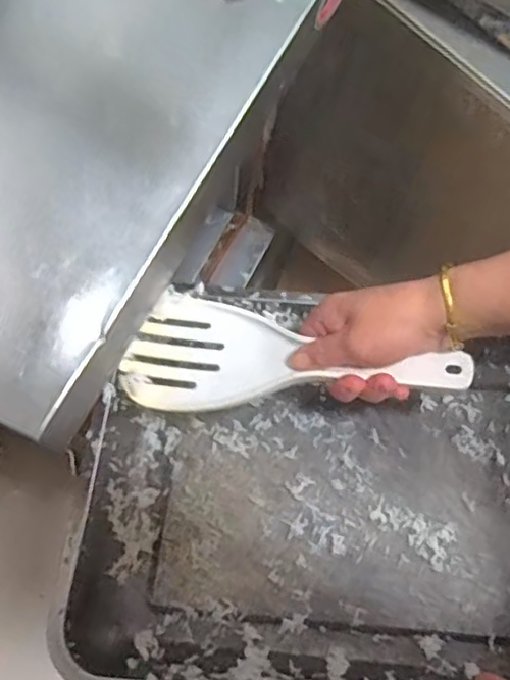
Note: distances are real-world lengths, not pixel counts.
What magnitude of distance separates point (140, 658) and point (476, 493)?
0.879 ft

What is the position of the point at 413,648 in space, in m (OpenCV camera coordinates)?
(0.111, 0.214, 0.435)

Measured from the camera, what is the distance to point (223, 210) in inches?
32.41

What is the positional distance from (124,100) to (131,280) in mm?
94

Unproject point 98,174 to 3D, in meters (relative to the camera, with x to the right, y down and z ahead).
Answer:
(-0.076, -0.080, 0.328)

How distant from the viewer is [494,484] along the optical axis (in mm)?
482

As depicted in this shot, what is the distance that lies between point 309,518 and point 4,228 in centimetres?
29.5

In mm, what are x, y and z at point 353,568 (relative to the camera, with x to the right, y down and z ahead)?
(73, 168, 464)

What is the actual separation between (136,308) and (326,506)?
207mm

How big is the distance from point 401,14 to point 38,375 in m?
0.357

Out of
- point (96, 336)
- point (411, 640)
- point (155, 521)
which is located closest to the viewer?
point (96, 336)

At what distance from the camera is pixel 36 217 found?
322 millimetres

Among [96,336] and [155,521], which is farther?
[155,521]

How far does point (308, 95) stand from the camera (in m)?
0.654

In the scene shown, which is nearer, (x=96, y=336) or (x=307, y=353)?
(x=96, y=336)

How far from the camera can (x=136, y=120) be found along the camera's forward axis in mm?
335

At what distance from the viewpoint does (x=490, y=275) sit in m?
0.389

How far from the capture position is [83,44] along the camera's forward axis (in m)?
0.347

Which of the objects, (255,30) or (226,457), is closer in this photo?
(255,30)

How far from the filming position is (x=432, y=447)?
49.8cm

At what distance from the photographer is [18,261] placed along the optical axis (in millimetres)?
314

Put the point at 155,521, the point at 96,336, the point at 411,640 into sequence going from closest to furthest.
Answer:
1. the point at 96,336
2. the point at 411,640
3. the point at 155,521

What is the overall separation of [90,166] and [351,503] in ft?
0.992
